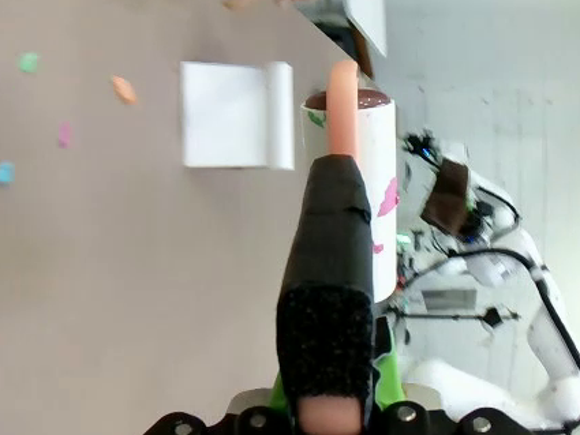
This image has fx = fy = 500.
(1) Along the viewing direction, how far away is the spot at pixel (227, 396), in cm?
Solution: 56.8
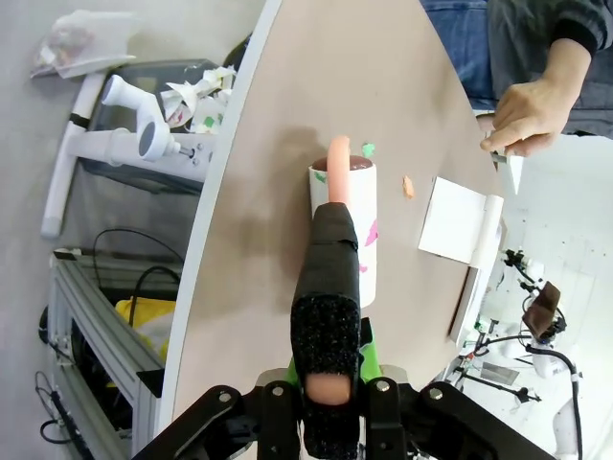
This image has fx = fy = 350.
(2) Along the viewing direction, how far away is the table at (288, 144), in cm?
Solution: 22.2
